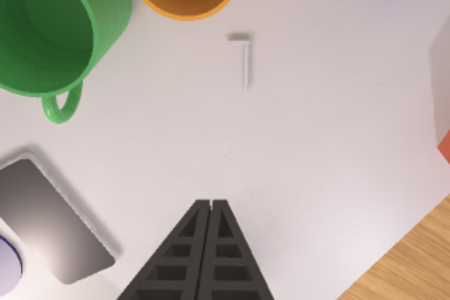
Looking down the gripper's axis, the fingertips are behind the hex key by 0.27 m.
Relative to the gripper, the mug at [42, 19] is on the left.
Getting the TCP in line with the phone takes 0.19 m left and 0.21 m down.
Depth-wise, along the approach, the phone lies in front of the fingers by 0.26 m.
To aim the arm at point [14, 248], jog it 0.23 m left and 0.26 m down.
